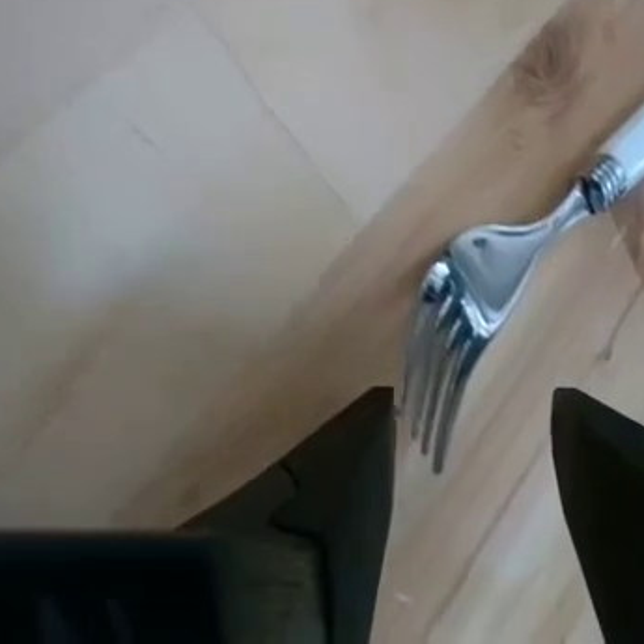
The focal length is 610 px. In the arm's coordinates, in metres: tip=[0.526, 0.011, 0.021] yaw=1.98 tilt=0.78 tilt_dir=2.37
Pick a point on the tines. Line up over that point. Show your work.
Tines: pixel (437, 368)
Spot straight below the gripper: (417, 397)
Error right in the picture ≈ 0.005 m
Error up in the picture ≈ 0.006 m
Picture right, in the arm's axes = (cos(yaw), sin(yaw)) = (cos(1.98), sin(1.98)) = (-0.398, 0.917)
Picture up, in the arm's axes = (-sin(yaw), cos(yaw)) = (-0.917, -0.398)
Move = error right · picture right + error up · picture up = 0.005 · (-0.398, 0.917) + 0.006 · (-0.917, -0.398) = (-0.007, 0.002) m
Target = tip + move = (0.526, 0.011) + (-0.007, 0.002) = (0.519, 0.013) m
Distance to move = √((-0.007)² + 0.002²) = 0.007 m
Lined up before the move (within 0.02 m)? 0.007 < 0.02, so yes
